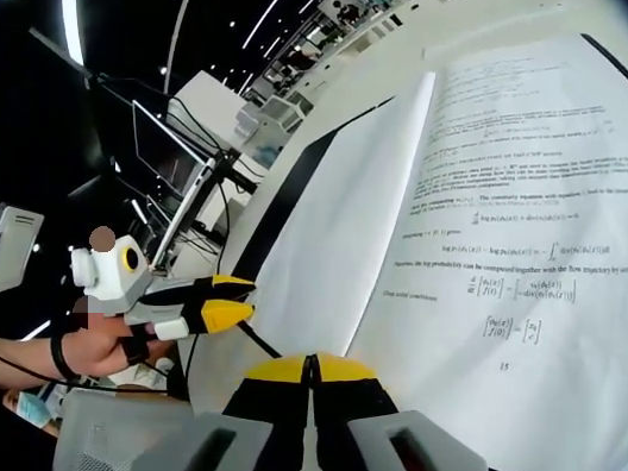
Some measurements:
What's the distance from my viewpoint to point (384, 136)? A rough figure will do.

222 millimetres

What's the camera depth reading for point (416, 321)? A rough figure will do.

95 millimetres

Relative to the camera, is point (506, 130) nearer than point (231, 129)?

Yes

I need to know: is point (439, 201) over 50 millimetres from the camera?

Yes

